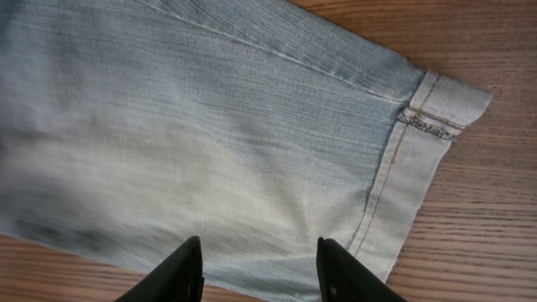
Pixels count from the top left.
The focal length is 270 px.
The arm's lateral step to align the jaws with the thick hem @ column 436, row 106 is 10 centimetres to the right.
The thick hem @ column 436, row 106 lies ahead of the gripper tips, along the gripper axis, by 9 centimetres.
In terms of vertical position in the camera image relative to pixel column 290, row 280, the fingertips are further up.
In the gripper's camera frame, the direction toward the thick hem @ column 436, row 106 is up.
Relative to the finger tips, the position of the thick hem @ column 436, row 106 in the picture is higher.
